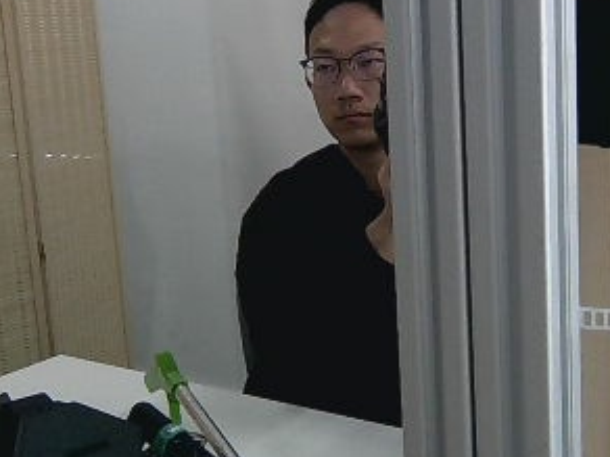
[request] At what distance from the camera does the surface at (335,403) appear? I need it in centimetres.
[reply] 142.0 cm.
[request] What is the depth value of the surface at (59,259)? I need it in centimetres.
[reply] 240.0 cm.
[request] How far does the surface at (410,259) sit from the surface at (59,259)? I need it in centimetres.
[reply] 214.4 cm.
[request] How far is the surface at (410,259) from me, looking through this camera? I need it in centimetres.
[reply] 35.4 cm.
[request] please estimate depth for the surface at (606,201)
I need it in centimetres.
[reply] 94.9 cm.
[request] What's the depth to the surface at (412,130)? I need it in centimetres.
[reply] 34.2 cm.
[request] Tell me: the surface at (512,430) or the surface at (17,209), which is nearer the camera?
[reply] The surface at (512,430).
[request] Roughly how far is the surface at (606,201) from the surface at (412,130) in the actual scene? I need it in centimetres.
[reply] 66.1 cm.
